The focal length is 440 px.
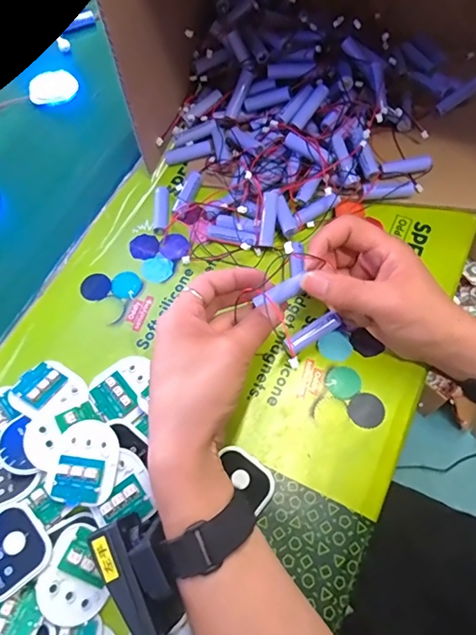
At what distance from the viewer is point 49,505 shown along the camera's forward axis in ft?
1.05

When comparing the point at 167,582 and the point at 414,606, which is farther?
the point at 414,606

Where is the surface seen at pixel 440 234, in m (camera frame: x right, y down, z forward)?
(0.195, -0.080, 0.426)

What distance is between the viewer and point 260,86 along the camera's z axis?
0.47 metres

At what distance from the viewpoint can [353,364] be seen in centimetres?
37.4

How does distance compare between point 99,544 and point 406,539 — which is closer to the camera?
point 99,544

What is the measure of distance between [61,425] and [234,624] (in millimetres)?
188

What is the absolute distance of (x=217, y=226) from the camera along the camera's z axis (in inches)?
16.85

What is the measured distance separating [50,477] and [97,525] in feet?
0.16

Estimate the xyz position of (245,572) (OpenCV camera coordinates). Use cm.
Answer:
(0.4, 14.7, 25.5)

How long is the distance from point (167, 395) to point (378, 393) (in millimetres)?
182

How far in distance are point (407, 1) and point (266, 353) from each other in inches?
17.51

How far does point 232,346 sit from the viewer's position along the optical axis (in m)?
0.29

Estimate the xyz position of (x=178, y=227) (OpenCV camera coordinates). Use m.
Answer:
(-0.060, -0.091, 0.445)

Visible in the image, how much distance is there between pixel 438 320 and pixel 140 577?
0.837 ft

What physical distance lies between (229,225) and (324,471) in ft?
0.78

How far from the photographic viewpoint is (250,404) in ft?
1.20

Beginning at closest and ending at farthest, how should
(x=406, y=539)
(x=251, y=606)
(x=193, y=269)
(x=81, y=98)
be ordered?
(x=251, y=606) < (x=193, y=269) < (x=406, y=539) < (x=81, y=98)

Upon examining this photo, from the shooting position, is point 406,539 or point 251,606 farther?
point 406,539

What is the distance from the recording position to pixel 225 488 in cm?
27.8

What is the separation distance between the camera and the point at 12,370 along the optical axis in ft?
1.24

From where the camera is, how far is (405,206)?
17.30 inches

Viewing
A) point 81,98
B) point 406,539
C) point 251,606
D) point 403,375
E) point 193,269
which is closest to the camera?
point 251,606
